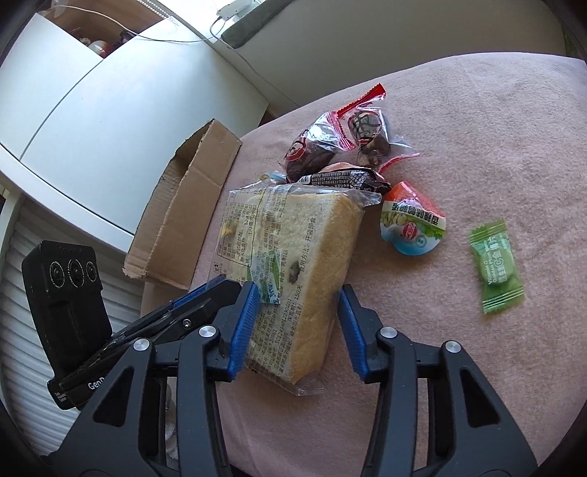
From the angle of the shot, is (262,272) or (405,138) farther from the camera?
(405,138)

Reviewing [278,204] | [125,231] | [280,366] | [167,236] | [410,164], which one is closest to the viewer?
[280,366]

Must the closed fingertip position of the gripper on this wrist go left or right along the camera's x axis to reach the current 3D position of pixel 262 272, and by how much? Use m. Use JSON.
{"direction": "left", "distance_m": 0.018}

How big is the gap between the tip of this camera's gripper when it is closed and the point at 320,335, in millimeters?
30

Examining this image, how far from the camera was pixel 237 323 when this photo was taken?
8.2 centimetres

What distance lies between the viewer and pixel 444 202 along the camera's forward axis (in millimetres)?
118

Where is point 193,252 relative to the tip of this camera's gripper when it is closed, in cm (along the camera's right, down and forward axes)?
(-12.6, -1.1, 13.0)

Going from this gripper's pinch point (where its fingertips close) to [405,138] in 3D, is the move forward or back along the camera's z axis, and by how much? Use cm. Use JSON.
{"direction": "forward", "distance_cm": 2.6}

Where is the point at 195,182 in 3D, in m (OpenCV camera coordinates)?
(-0.127, -0.063, 0.266)

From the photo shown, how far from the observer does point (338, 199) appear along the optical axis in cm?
10.5

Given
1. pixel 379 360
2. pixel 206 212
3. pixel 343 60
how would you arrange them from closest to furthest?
pixel 379 360, pixel 206 212, pixel 343 60

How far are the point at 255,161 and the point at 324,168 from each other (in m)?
0.143

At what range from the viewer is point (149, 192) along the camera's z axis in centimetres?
40.3

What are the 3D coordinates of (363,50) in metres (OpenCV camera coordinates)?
(0.190, -0.507, 0.457)

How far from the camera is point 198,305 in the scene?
4.45 inches

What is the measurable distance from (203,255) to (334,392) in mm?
218

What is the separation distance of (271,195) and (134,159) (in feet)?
1.407

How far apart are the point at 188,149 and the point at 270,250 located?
370 millimetres

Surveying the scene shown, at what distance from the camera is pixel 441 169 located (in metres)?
0.127

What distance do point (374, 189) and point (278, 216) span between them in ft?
0.190

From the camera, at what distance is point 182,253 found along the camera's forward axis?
0.245 meters

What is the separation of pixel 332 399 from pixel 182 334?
0.305 ft

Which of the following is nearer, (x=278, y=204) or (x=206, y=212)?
(x=278, y=204)

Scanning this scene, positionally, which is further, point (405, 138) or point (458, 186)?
point (405, 138)

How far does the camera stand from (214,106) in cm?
54.5

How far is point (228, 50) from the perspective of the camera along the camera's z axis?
20.83 inches

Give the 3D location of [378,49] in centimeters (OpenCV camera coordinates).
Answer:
(23.2, -50.5, 44.0)
